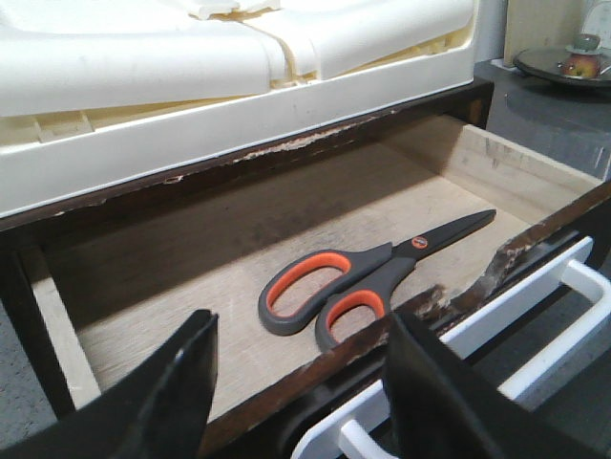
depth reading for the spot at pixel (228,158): 24.8cm
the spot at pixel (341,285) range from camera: 29.2cm
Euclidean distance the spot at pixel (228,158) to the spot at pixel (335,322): 11.6cm
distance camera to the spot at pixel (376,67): 29.4cm
